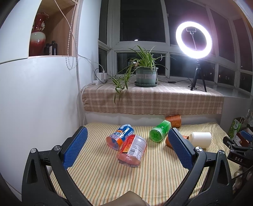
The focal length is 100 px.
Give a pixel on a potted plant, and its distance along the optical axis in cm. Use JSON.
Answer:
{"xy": [145, 74], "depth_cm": 54.8}

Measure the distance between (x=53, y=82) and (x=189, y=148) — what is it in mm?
465

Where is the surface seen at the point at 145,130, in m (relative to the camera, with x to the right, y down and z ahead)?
(0.094, 0.157, 0.481)

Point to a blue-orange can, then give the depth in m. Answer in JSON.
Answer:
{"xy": [120, 136], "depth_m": 0.361}

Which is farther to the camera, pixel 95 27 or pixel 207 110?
pixel 95 27

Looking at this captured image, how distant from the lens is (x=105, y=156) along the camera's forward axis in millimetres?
319

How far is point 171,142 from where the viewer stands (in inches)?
3.64

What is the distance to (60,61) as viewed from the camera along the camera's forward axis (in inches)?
13.59

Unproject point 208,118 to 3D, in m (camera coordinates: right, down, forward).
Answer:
(0.553, 0.127, 0.479)

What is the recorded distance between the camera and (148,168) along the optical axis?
268mm

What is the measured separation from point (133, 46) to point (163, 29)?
1.611ft

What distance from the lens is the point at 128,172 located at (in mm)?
257

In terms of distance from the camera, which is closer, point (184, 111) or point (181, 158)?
point (181, 158)

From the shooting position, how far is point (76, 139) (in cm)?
8.1

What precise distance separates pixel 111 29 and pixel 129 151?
1294 mm

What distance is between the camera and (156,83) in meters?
0.613

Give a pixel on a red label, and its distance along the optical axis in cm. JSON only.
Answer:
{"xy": [132, 150], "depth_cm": 26.8}

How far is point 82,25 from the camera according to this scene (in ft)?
1.382

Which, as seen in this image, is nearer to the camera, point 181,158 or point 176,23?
point 181,158

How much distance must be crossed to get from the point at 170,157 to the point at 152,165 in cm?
8.1
